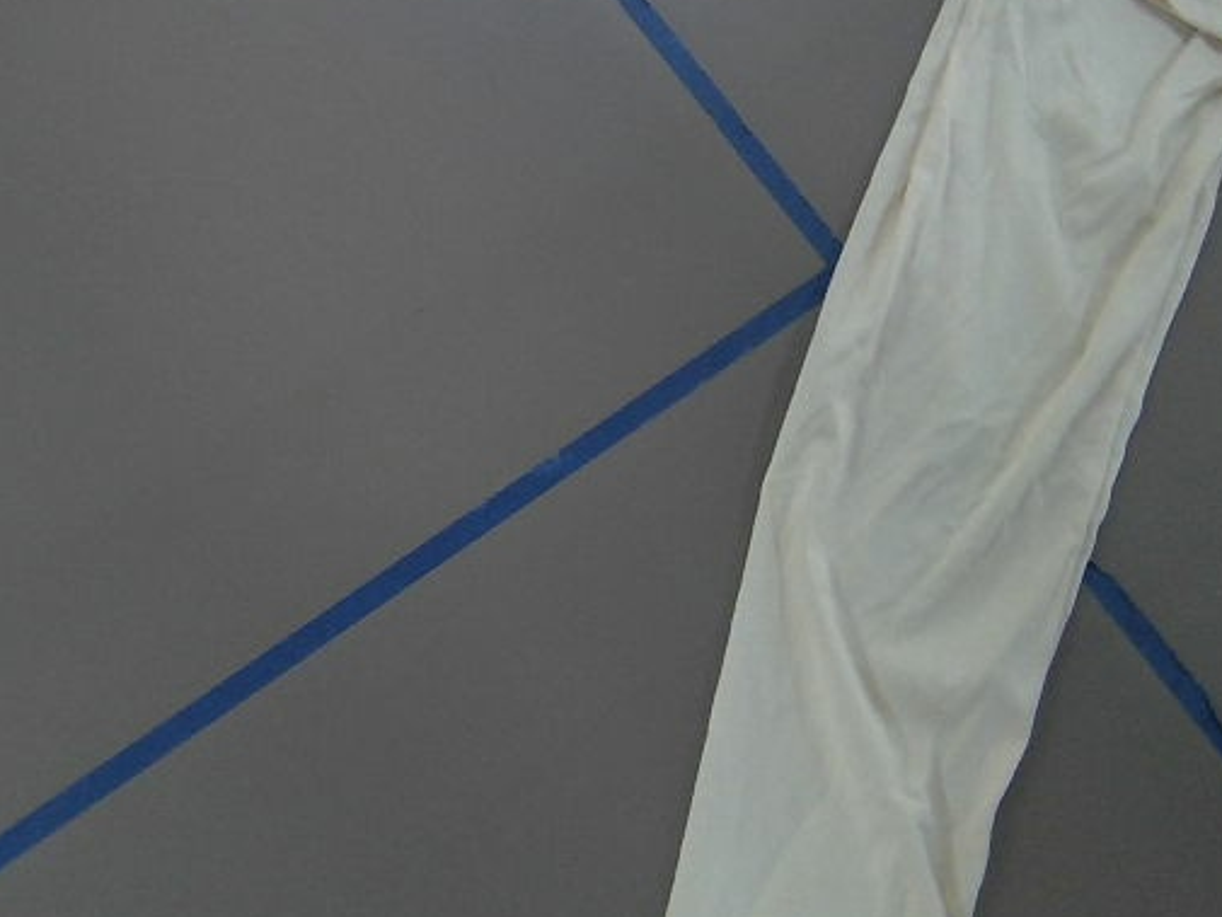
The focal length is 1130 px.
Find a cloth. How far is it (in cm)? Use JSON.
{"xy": [1032, 218], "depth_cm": 41.8}
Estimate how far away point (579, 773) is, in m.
0.380
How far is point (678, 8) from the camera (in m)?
0.441
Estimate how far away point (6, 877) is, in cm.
37.6
